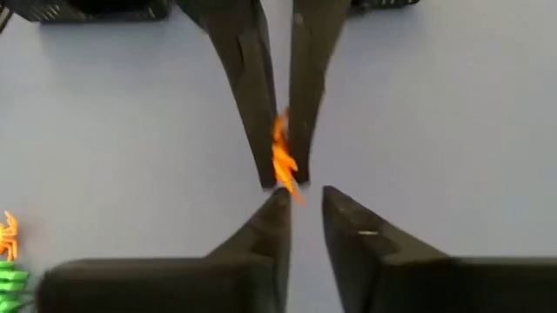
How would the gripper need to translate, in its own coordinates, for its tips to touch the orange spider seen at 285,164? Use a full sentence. For the jaws to reach the orange spider seen at 285,164, they need to travel 0.8 cm left, 1.7 cm up and 0.3 cm back.
